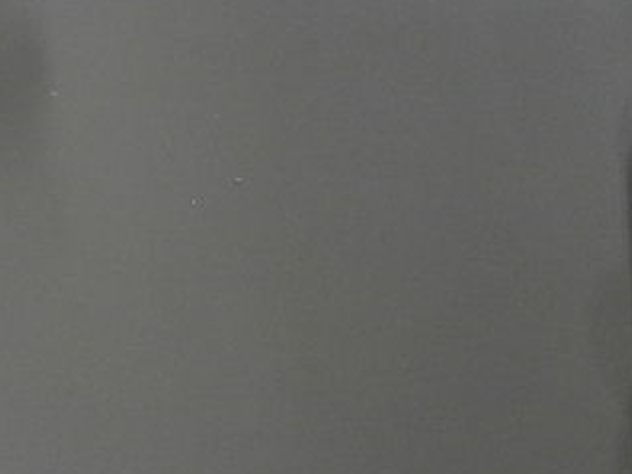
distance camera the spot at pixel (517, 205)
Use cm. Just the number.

41

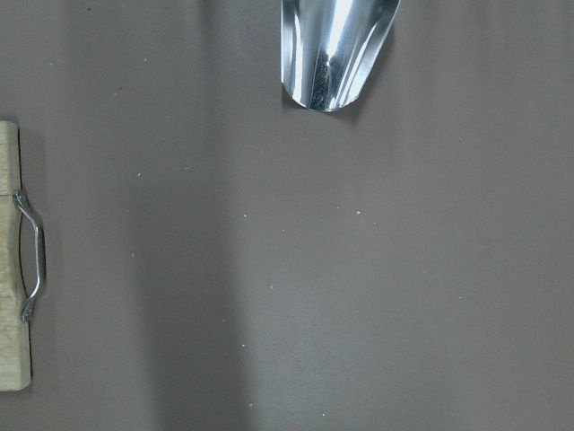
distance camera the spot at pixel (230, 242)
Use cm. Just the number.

38

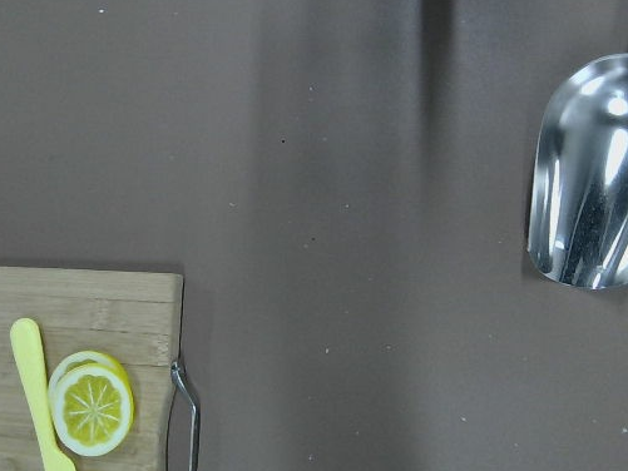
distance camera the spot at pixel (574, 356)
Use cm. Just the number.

37

